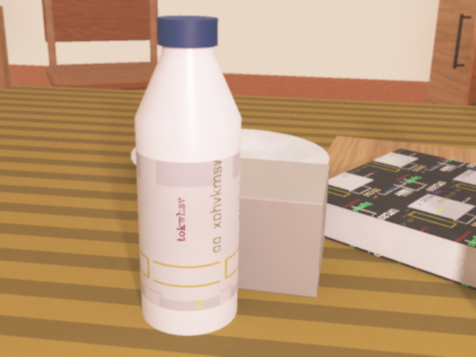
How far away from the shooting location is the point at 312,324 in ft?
1.089

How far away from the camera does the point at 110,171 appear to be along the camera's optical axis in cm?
57.7

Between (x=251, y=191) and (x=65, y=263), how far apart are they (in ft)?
0.452

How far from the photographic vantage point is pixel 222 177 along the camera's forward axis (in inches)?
11.70

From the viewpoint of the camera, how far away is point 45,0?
6.914 ft

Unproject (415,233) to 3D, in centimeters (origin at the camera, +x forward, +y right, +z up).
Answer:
(38.8, 11.6, -3.6)

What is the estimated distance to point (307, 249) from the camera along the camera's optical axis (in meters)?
0.349

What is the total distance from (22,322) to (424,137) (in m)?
0.537

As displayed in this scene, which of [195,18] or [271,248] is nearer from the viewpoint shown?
[195,18]

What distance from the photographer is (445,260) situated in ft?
1.243

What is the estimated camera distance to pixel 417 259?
15.42 inches

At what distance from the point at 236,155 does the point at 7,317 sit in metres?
0.159

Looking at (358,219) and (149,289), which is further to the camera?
(358,219)

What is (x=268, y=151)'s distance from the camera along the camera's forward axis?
0.629 m

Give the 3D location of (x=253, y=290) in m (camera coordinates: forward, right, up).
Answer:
(0.366, 0.009, -0.069)

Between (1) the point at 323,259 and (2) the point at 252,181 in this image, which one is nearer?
(2) the point at 252,181

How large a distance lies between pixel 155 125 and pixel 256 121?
1.648ft

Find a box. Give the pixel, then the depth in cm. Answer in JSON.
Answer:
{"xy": [281, 225], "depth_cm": 34.8}
